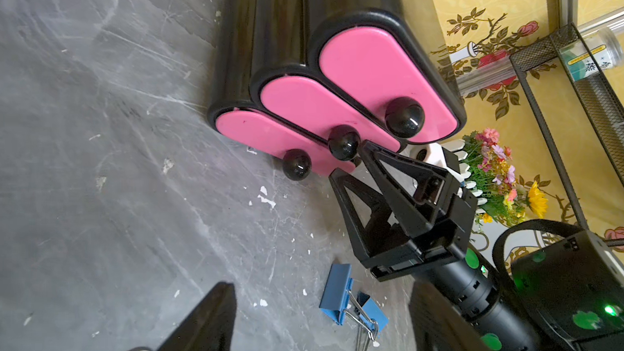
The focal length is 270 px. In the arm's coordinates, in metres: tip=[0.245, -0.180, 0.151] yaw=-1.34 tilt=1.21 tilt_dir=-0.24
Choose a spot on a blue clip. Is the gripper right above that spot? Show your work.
Blue clip: pixel (334, 300)
Going straight down, the gripper lands at: (142, 303)
Gap right in the picture ≈ 0.189 m
Gap up in the picture ≈ 0.004 m
Picture right, in the arm's axes = (cos(yaw), sin(yaw)) = (cos(-1.34), sin(-1.34)) = (0.229, -0.973)
Picture up, in the arm's axes = (-sin(yaw), cos(yaw)) = (0.973, 0.229)
Move = gap right × picture right + gap up × picture up = 0.189 × (0.229, -0.973) + 0.004 × (0.973, 0.229) = (0.047, -0.183) m
New position = tip + move = (0.245, -0.180) + (0.047, -0.183) = (0.292, -0.363) m
Distance to move = √(0.047² + (-0.183)²) = 0.189 m
Lined up (within 0.02 m)? 0.189 ≥ 0.02, so no
